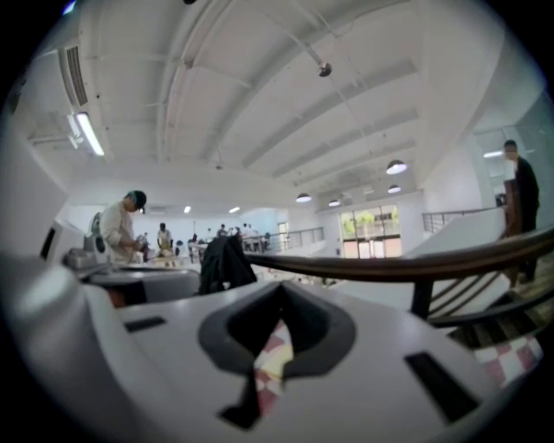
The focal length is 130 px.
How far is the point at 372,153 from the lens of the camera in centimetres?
360.0

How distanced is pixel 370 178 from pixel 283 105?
4.585 meters

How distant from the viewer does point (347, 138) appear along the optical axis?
3183mm

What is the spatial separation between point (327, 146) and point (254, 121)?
7.579ft

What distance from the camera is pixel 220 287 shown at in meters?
0.457

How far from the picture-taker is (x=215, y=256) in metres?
0.658

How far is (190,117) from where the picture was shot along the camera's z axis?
191.8 cm

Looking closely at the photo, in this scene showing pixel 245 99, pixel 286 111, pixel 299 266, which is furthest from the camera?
pixel 286 111

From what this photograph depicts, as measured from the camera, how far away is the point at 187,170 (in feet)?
10.750

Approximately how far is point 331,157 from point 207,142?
12.474 feet

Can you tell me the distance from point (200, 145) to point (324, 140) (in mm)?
3468

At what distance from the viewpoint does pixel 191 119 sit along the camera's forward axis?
78.36 inches

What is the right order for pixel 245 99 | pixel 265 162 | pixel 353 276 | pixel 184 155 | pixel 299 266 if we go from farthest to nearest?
pixel 265 162 → pixel 184 155 → pixel 245 99 → pixel 299 266 → pixel 353 276

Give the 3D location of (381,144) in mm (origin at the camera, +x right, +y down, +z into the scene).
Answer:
(3099, -2273, 3109)

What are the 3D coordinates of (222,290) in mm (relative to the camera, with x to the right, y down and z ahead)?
(-232, 284, 454)

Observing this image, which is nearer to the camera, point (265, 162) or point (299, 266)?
point (299, 266)

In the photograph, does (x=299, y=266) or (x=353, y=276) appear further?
(x=299, y=266)

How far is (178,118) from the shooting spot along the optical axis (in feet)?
5.754

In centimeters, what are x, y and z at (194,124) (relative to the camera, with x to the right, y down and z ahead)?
(-184.7, -202.7, 213.0)

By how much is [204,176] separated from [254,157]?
66.57 inches

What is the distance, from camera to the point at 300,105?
2.235 m

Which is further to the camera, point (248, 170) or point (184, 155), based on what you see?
point (248, 170)

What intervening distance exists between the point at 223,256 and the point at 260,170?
4.771 m
